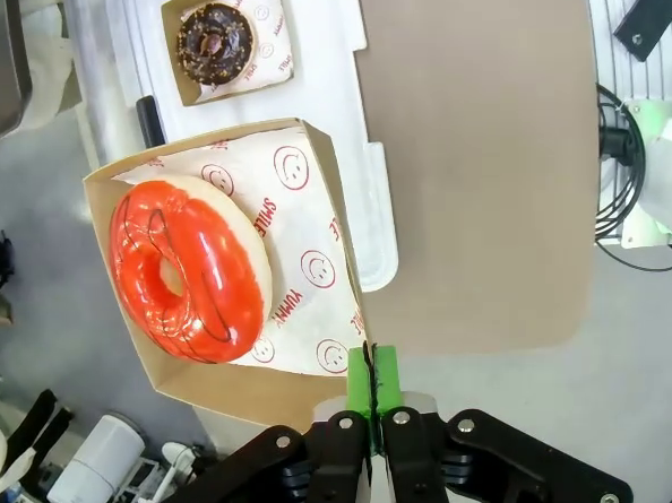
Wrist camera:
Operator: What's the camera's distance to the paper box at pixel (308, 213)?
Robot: 15.8 centimeters
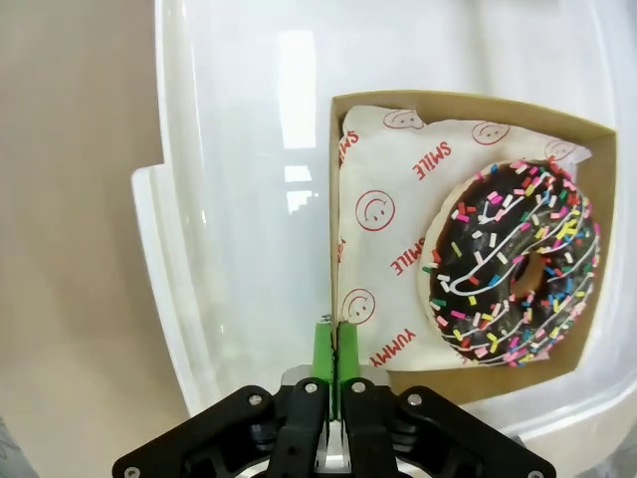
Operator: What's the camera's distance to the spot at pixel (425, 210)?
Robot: 15.6 centimeters
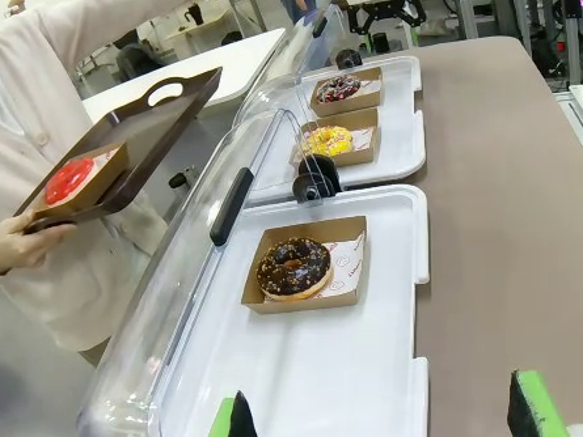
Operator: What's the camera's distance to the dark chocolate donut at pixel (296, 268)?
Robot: 56.1 centimeters
